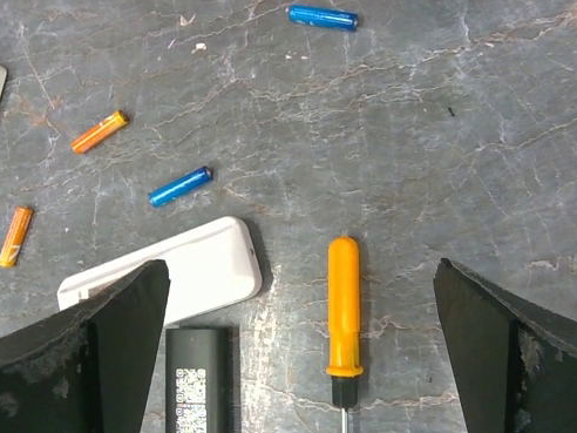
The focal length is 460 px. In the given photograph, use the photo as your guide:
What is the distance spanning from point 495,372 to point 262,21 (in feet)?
0.866

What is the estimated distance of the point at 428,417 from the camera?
234mm

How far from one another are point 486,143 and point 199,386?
0.208 meters

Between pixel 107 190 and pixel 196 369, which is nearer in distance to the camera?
pixel 196 369

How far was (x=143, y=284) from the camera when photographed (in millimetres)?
131

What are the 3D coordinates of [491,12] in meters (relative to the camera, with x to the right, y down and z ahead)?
(0.116, -0.116, 0.254)

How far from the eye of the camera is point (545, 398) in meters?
0.078

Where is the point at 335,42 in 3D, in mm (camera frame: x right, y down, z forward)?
(29, -107, 280)

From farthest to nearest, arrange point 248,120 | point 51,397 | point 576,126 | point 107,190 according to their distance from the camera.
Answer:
point 107,190, point 248,120, point 576,126, point 51,397

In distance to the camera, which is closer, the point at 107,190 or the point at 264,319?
the point at 264,319

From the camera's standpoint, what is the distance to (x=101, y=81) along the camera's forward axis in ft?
1.087

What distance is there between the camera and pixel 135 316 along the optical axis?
0.395ft

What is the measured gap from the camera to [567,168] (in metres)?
0.231

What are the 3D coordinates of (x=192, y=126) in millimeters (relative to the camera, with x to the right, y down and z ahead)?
(-62, -59, 303)

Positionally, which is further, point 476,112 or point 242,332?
point 242,332

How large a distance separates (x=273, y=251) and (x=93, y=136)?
151mm

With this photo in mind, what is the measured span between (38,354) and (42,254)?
27.2 cm

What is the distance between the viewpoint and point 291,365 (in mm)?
260

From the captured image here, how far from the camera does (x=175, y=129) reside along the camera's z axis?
306 mm

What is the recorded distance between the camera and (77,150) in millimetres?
320

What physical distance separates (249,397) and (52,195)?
198 millimetres

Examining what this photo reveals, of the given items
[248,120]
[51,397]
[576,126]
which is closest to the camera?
[51,397]

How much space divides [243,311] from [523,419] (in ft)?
0.659
